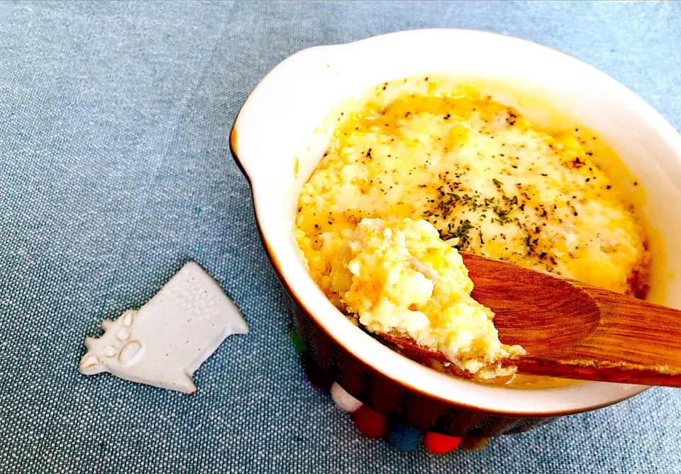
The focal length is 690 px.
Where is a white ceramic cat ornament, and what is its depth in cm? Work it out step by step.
Pixel: (167, 333)
Endpoints: (87, 375), (230, 301)
Size in the image = sqrt((230 - 87)^2 + (375 - 301)^2) = 161 px
True size: about 4.9 cm
Distance = focal length * true size / size in the image = 690 * 4.9 / 161 = 21.0 cm
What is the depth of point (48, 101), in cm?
25.8
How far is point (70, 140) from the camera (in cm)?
24.9
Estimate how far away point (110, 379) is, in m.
0.203
